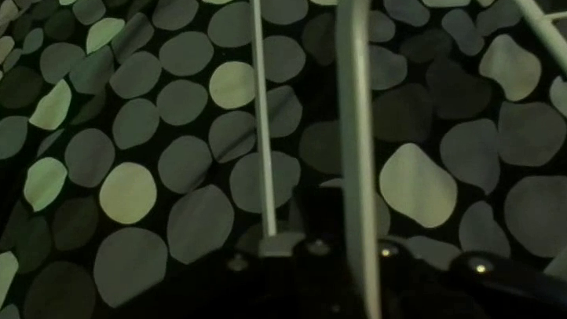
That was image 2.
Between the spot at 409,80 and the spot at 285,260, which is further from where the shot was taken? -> The spot at 409,80 is further away.
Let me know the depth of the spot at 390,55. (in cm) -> Depth: 45.4 centimeters.
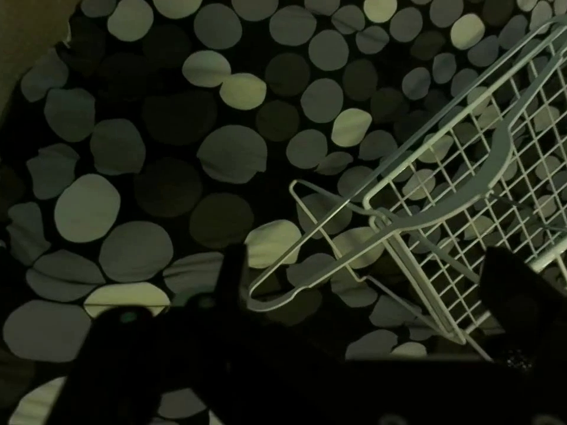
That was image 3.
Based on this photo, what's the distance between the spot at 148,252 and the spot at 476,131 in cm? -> I get 48.5 centimeters.
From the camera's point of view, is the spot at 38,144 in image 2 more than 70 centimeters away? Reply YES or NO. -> NO
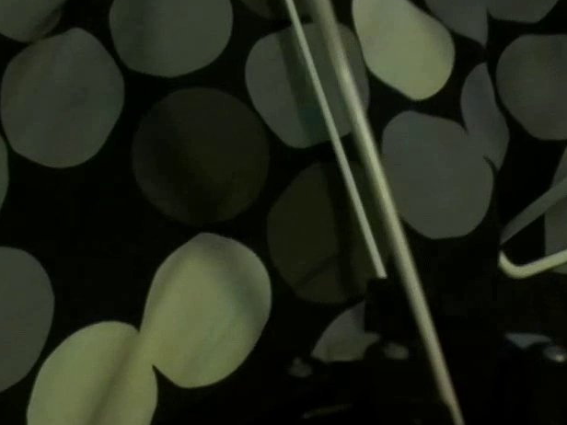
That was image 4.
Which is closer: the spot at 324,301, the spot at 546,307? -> The nearer one is the spot at 324,301.
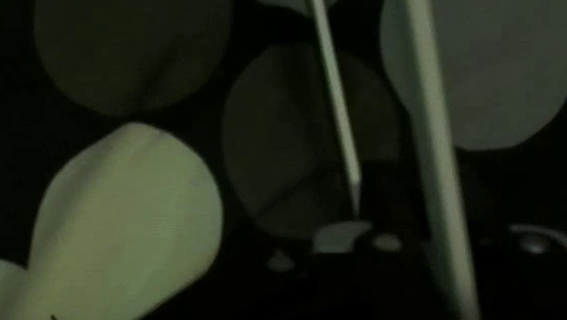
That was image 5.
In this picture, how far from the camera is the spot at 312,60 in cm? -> The depth is 18.9 centimeters.
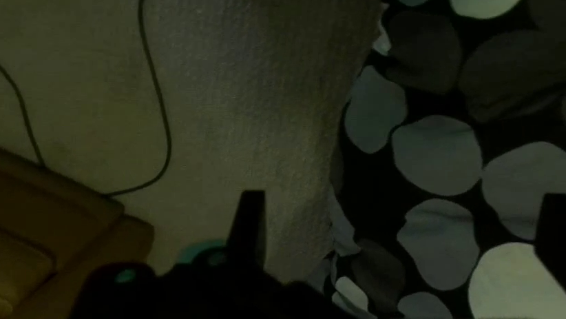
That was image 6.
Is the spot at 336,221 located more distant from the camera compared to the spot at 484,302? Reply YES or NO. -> YES
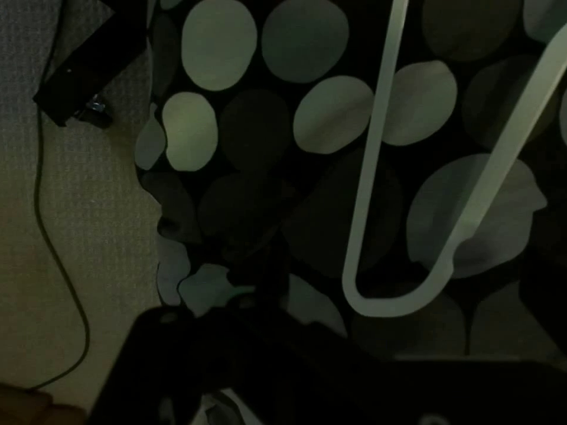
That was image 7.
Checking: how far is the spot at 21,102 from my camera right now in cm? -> 103.6 centimeters or so.
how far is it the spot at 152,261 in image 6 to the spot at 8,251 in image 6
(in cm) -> Around 40.6 centimeters.
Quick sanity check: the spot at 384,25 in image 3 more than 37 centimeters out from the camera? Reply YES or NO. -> YES
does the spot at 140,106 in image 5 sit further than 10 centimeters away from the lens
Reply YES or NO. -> YES
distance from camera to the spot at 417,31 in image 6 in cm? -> 36.5 centimeters or so.
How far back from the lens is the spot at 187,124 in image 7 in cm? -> It's roughly 30.4 centimeters from the lens.
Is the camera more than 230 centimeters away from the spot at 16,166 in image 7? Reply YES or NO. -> NO
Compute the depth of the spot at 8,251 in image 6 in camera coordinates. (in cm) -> That's 93.8 centimeters.
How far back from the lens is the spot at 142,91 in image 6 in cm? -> Depth: 115.3 centimeters.
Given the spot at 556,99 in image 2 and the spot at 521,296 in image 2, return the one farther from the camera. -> The more distant is the spot at 556,99 in image 2.
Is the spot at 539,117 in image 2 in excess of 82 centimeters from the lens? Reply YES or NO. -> NO
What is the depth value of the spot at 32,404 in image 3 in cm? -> Estimated at 54.7 centimeters.
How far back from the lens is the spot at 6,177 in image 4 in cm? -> Maybe 24.8 centimeters.
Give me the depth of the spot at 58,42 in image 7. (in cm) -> Maybe 101.1 centimeters.
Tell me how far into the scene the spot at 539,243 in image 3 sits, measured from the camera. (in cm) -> It's about 73.6 centimeters away.
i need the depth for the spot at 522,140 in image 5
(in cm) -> The camera is 18.5 centimeters from the spot at 522,140 in image 5.
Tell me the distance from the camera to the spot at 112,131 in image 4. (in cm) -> The spot at 112,131 in image 4 sits about 25.9 centimeters away.
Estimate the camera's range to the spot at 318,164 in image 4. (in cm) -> The depth is 26.6 centimeters.
